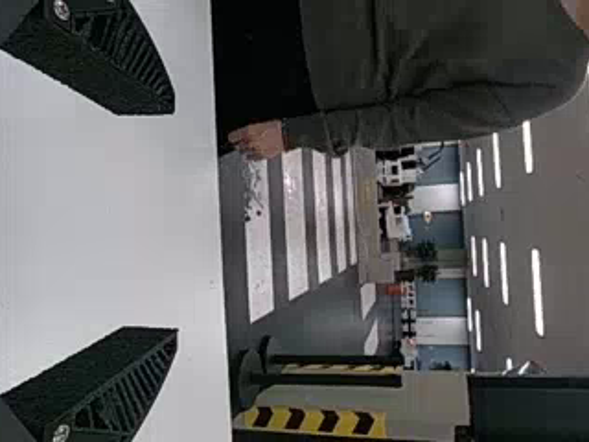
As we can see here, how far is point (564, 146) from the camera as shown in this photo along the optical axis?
169.31 inches

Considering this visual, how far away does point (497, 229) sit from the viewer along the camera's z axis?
320.41 inches

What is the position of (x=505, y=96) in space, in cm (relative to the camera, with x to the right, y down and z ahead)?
(39.6, -23.4, 71.8)

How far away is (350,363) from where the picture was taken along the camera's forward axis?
249.3cm

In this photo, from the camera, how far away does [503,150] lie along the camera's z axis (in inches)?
284.92

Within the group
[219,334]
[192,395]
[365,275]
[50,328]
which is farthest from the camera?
[365,275]

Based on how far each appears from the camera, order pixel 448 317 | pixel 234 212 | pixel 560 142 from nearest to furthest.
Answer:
1. pixel 234 212
2. pixel 560 142
3. pixel 448 317

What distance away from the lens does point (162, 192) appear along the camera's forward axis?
1.551ft

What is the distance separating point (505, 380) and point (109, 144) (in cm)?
144.0

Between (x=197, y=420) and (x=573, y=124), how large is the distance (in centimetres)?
482.8

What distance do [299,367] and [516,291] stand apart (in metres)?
5.551

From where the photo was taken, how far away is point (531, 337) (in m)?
5.981

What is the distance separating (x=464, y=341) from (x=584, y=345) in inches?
362.48

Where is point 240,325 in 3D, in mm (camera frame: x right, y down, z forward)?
(-306, 596, 2318)

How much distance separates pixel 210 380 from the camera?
54.7 centimetres

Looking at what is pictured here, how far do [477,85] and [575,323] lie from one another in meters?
4.711

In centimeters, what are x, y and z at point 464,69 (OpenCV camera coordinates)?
(31.1, -27.7, 70.4)

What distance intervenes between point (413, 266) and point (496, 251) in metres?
4.772

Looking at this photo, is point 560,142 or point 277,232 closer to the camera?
point 277,232

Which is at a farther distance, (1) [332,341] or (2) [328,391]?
(1) [332,341]

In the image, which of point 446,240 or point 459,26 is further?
point 446,240

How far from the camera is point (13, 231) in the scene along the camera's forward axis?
305 mm

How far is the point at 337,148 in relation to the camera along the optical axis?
830 millimetres
